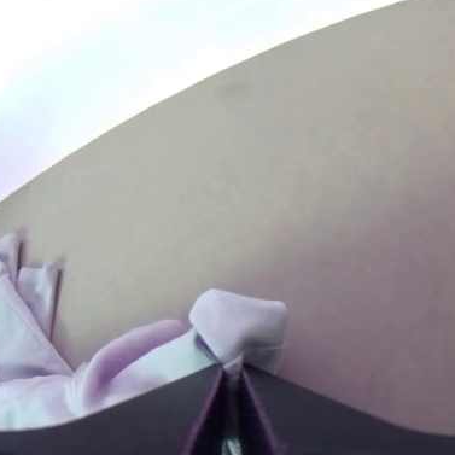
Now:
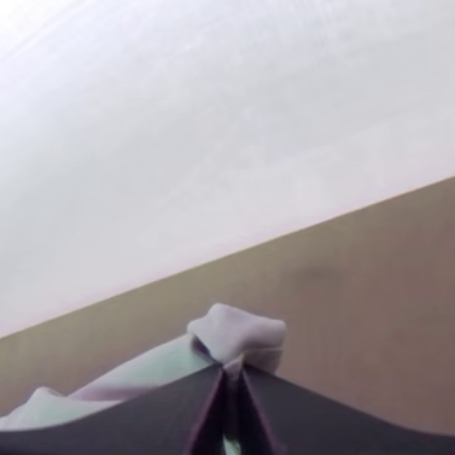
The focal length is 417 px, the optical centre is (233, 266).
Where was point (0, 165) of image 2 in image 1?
[30, 48]
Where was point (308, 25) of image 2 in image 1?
out of view
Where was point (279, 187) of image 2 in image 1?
[212, 46]
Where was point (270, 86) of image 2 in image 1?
out of view
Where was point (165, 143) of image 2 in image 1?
[139, 23]
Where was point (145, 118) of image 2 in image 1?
[126, 9]
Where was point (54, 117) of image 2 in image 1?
[69, 13]
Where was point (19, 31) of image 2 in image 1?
out of view
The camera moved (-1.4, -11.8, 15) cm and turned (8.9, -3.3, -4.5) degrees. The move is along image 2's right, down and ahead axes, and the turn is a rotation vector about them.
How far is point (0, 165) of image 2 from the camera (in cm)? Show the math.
In image 1: (30, 48)
Lens distortion: too large to triangulate
Estimated depth: about 25.3 cm
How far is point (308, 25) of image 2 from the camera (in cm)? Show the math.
In image 1: out of view, so can't triangulate
Estimated depth: about 20.2 cm
